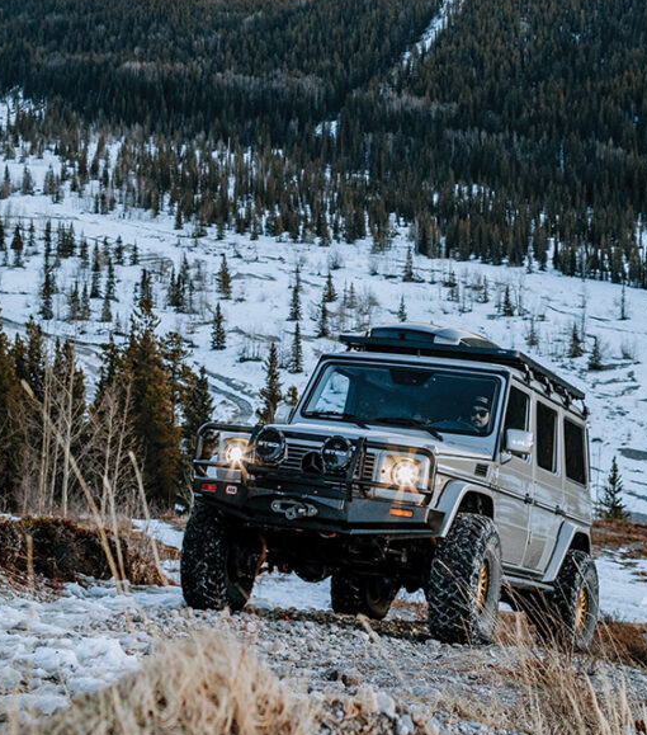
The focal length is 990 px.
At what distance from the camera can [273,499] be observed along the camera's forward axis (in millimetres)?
8973

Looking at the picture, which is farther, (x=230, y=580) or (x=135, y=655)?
(x=230, y=580)

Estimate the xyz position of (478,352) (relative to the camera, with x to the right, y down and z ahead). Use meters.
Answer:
(1.67, -0.17, 10.57)

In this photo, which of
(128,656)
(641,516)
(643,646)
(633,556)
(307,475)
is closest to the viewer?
(128,656)

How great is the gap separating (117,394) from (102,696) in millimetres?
47411

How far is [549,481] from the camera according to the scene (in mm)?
11593

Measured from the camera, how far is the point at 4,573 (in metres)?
11.1

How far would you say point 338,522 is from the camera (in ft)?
28.5

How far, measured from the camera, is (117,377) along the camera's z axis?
48533mm

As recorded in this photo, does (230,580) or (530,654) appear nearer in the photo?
(530,654)

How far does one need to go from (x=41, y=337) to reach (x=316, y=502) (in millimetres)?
53666

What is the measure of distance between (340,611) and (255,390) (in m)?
65.4

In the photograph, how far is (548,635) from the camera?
1131 cm

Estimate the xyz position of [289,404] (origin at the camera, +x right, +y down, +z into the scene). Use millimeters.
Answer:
(-371, 406, 11326)

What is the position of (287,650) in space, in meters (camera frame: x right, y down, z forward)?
(-0.26, 2.07, 7.54)

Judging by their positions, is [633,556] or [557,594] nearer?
[557,594]

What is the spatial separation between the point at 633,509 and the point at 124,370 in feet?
102

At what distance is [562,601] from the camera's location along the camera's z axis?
478 inches

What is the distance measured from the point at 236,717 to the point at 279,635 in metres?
4.99

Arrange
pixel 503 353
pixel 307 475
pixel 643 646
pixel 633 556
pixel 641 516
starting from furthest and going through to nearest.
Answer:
pixel 641 516
pixel 633 556
pixel 643 646
pixel 503 353
pixel 307 475

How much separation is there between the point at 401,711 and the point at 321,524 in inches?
160

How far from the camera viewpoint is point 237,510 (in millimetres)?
9119

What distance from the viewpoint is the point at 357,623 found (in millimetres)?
10038
